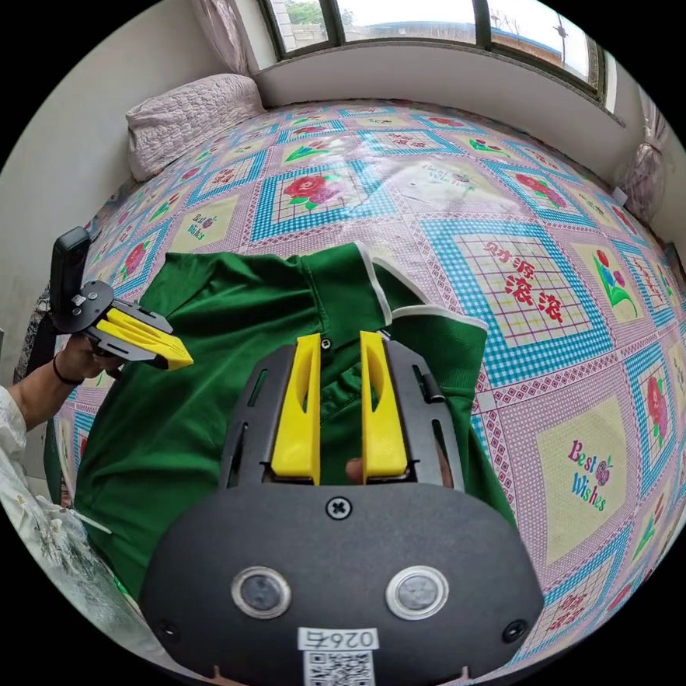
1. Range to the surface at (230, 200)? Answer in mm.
roughly 400 millimetres
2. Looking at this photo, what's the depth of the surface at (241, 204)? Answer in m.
roughly 0.381 metres
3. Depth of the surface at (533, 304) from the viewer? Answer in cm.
roughly 21.0 centimetres
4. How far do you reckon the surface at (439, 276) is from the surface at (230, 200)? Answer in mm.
roughly 472 millimetres
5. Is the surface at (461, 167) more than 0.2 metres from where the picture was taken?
yes
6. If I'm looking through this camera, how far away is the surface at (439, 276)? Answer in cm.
roughly 24.2 centimetres
